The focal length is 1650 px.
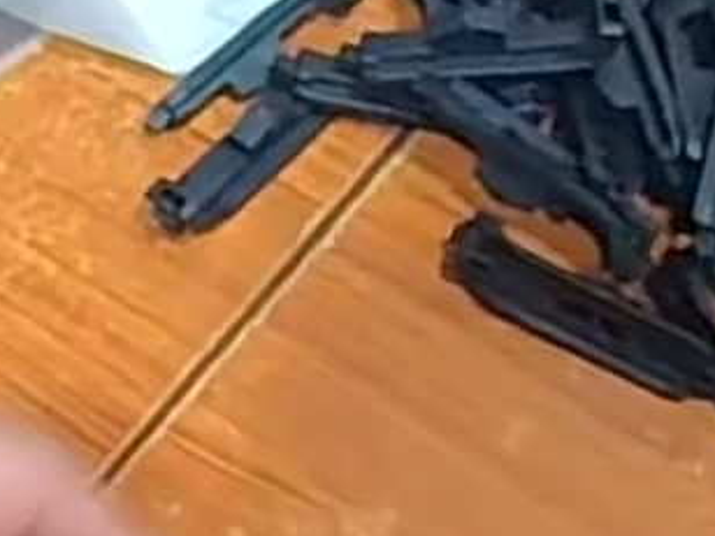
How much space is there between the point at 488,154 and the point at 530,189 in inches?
0.59

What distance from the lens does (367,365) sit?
42.2 cm

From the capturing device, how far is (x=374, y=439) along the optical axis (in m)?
0.412

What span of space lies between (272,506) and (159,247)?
0.080m

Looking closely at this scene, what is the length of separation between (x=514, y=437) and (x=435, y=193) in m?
0.075

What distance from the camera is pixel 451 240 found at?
0.442 meters

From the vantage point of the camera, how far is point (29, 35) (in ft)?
1.552

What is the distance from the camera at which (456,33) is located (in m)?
0.449

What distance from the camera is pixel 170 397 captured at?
16.22 inches

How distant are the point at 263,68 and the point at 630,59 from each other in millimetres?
101

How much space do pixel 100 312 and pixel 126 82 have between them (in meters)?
0.078

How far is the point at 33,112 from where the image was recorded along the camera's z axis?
45.8cm

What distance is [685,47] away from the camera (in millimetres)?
460

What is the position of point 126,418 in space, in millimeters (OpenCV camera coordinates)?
(-57, 37, 407)

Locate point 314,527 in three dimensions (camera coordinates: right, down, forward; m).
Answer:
(-0.010, 0.062, 0.397)

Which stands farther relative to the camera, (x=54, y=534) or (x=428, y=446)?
(x=428, y=446)

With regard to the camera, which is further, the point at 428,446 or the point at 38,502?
the point at 428,446

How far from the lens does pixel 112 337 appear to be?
1.377 feet

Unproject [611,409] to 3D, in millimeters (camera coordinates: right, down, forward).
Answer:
(64, 36, 427)

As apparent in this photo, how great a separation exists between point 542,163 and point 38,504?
218mm
